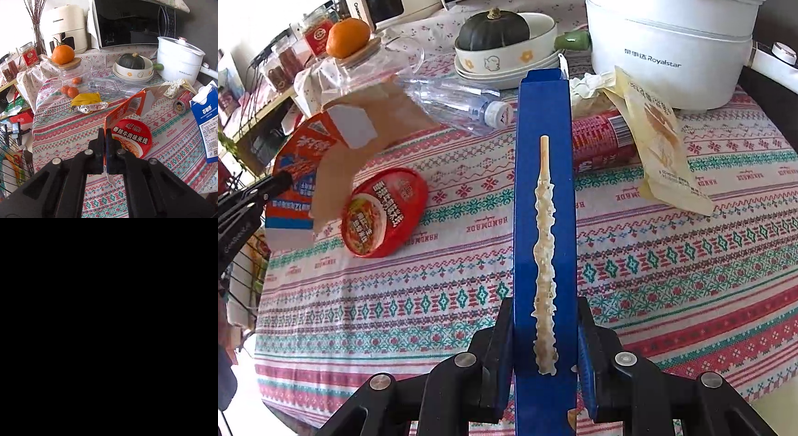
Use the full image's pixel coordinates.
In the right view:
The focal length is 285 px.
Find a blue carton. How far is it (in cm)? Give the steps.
Location: (543, 194)
Edges: (513, 255), (576, 255)
Size in the image = 576 − 513 = 63 px
Real size ≈ 2.3 cm
Depth = focal length × real size / size in the image = 285 × 2.3 / 63 = 10.4 cm
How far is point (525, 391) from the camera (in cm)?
9.7
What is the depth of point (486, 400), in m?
0.065
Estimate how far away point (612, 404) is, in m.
0.064
